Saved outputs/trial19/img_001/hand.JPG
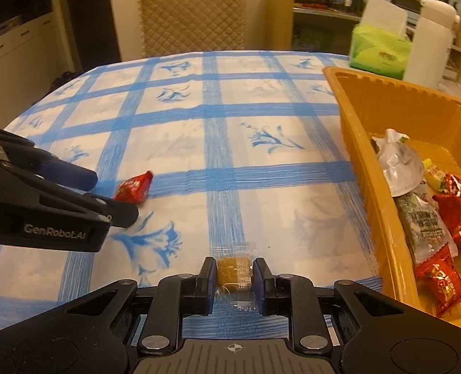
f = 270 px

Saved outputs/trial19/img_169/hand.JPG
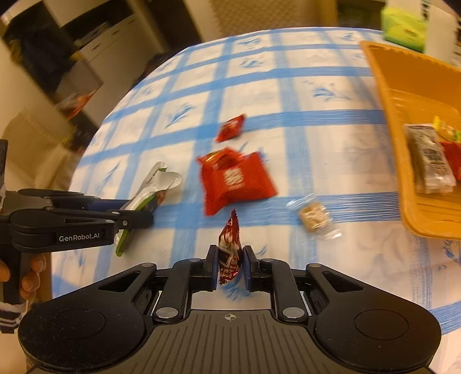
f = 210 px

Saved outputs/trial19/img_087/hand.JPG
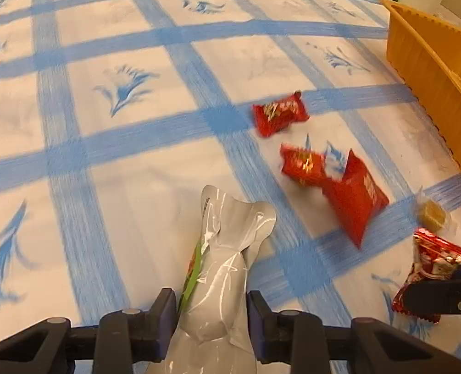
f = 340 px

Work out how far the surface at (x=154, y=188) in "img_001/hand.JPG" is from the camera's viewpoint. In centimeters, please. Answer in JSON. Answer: {"estimate_cm": 22.6}
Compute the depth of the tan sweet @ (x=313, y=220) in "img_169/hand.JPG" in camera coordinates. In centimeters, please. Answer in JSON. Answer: {"estimate_cm": 16.9}
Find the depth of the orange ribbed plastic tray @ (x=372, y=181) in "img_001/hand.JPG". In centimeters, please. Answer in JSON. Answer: {"estimate_cm": 13.6}
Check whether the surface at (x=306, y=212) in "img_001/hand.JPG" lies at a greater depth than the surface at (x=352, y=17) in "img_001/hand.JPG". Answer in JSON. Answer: {"estimate": false}
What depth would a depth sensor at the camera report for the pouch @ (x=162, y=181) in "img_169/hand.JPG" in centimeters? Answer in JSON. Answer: {"estimate_cm": 22.1}
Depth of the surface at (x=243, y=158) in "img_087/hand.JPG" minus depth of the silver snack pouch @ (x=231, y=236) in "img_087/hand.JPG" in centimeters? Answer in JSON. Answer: {"estimate_cm": 6.4}
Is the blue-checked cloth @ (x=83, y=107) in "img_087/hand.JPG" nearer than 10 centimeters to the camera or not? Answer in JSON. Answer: {"estimate": false}
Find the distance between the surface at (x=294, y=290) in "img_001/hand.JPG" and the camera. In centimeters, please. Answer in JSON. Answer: {"estimate_cm": 8.4}
